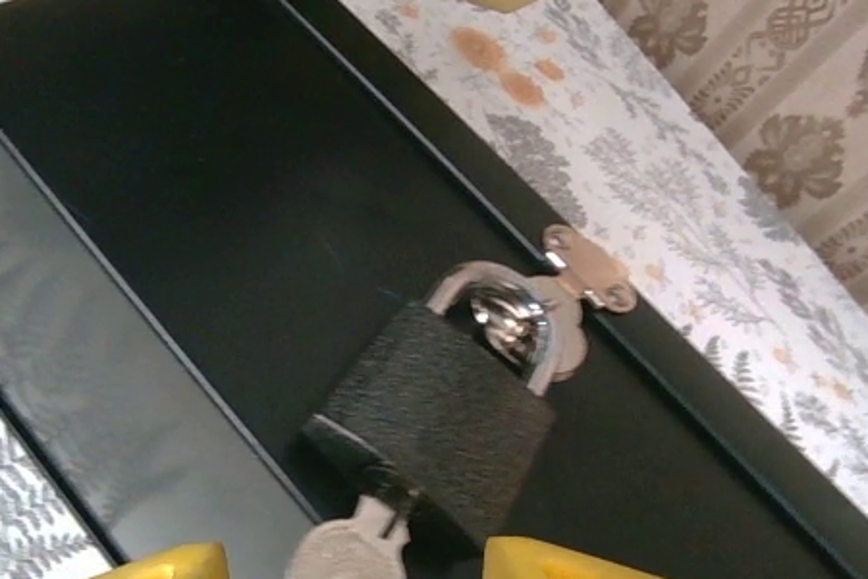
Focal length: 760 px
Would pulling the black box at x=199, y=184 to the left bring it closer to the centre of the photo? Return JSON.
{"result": "no"}
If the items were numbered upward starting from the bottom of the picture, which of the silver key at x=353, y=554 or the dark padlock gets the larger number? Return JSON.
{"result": "the dark padlock"}
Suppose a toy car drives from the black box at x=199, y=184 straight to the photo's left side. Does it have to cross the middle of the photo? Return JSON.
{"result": "no"}
